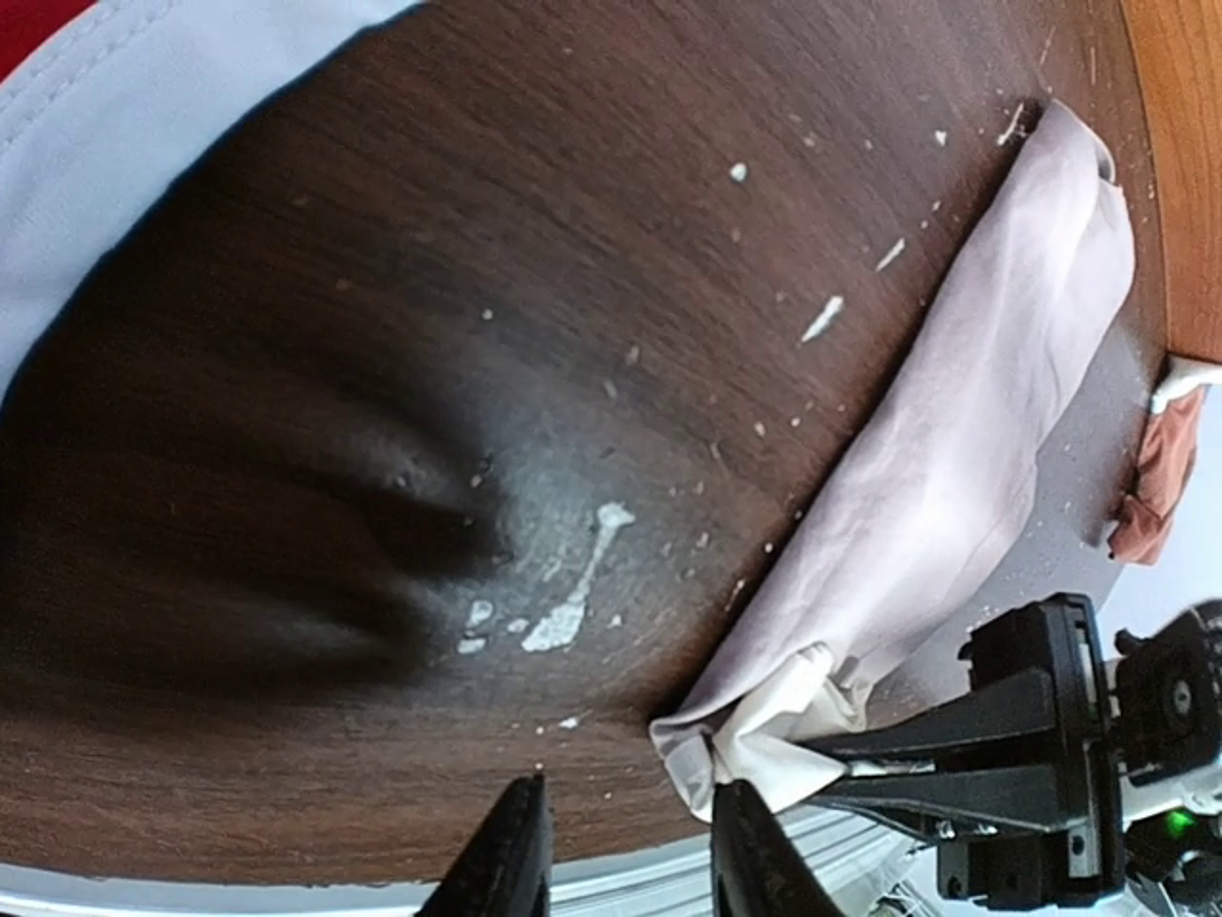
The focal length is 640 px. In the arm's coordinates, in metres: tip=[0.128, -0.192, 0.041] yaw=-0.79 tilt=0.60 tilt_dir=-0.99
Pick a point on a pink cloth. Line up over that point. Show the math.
Pink cloth: pixel (923, 507)
Where the gripper would land: (535, 674)
Gap right in the image ≈ 0.093 m
Gap up in the image ≈ 0.012 m
Image right, in the arm's axes = (cos(yaw), sin(yaw)) = (cos(-0.79), sin(-0.79)) = (0.704, -0.710)
Image up, in the arm's axes = (-sin(yaw), cos(yaw)) = (0.710, 0.704)
Move = gap right × image right + gap up × image up = 0.093 × (0.704, -0.710) + 0.012 × (0.710, 0.704) = (0.074, -0.058) m
Target = tip + move = (0.128, -0.192) + (0.074, -0.058) = (0.202, -0.250) m
Distance to move = √(0.074² + (-0.058)²) = 0.094 m
Already lined up (within 0.02 m)? 0.094 ≥ 0.02, so no
